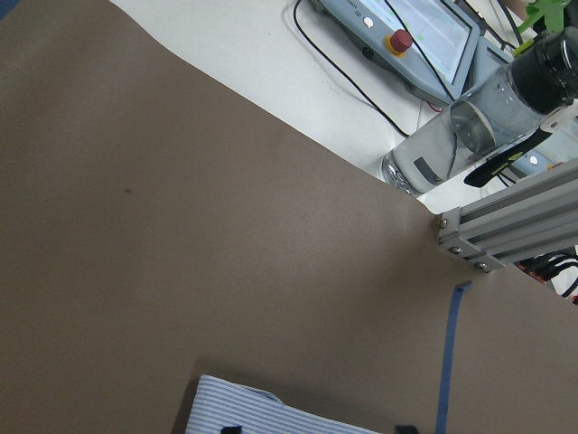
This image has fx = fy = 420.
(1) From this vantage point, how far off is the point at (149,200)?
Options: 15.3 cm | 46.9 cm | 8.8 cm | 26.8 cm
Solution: 26.8 cm
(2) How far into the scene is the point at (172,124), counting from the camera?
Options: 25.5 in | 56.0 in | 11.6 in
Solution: 11.6 in
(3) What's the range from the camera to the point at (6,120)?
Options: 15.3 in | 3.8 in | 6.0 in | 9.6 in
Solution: 9.6 in
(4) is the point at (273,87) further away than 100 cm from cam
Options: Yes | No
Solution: No
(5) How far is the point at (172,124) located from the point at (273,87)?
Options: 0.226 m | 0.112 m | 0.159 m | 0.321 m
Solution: 0.226 m
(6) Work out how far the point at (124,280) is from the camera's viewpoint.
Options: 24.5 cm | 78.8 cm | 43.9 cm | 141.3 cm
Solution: 24.5 cm
